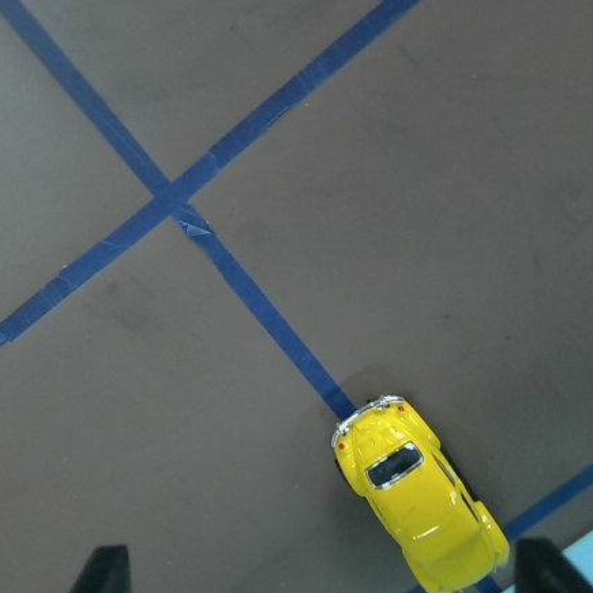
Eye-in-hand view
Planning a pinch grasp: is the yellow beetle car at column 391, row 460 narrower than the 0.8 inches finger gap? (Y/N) N
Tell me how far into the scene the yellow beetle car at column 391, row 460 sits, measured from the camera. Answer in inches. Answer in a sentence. The distance between the lens and the yellow beetle car at column 391, row 460 is 11.1 inches.
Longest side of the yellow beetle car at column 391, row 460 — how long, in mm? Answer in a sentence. Lengthwise, the yellow beetle car at column 391, row 460 comes in at around 96 millimetres.
